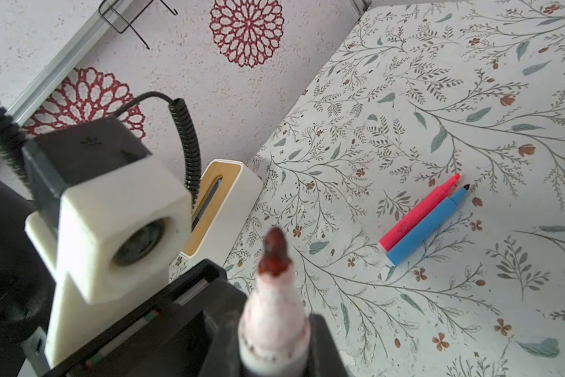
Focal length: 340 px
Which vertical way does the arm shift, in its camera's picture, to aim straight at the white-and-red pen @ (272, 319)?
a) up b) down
a

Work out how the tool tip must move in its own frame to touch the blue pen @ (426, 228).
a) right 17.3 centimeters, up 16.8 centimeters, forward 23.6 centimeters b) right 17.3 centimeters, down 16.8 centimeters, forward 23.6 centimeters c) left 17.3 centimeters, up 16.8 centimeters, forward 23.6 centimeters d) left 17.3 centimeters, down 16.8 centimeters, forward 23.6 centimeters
b

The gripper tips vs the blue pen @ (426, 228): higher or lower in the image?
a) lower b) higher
a

